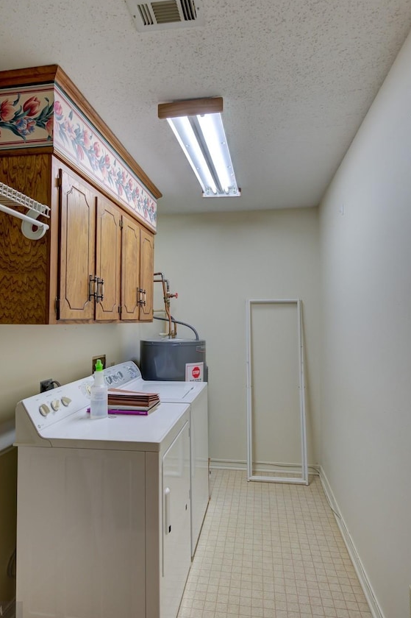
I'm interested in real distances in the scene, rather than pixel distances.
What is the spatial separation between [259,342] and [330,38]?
2611mm

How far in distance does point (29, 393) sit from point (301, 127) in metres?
2.05

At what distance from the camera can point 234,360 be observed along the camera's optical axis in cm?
371

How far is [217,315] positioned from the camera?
12.3 ft

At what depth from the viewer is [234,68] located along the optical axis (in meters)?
1.62

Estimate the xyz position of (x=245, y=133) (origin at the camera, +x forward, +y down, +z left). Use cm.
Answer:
(218, -101, -23)

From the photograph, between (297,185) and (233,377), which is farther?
(233,377)

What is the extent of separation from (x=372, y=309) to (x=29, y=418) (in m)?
1.67

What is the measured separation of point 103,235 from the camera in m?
2.12

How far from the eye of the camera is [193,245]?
3.80m

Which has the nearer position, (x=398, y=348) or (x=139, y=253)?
(x=398, y=348)

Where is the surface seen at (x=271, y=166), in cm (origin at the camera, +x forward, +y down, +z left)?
(266, -99, -46)

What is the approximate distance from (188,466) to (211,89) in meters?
1.96

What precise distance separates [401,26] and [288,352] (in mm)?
2674

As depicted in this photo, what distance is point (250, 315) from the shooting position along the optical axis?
3.70 m

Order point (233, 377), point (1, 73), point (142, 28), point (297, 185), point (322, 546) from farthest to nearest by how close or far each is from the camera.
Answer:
point (233, 377), point (297, 185), point (322, 546), point (1, 73), point (142, 28)

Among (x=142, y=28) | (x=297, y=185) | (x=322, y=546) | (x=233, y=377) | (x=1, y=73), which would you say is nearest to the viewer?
(x=142, y=28)

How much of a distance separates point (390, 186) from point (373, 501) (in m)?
1.47

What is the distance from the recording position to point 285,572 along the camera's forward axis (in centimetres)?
220

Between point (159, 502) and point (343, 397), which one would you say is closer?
point (159, 502)

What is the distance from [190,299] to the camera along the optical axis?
380 centimetres

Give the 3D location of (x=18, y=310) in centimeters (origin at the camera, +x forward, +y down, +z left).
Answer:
(161, 0, 80)

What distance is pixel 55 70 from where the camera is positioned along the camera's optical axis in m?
1.58
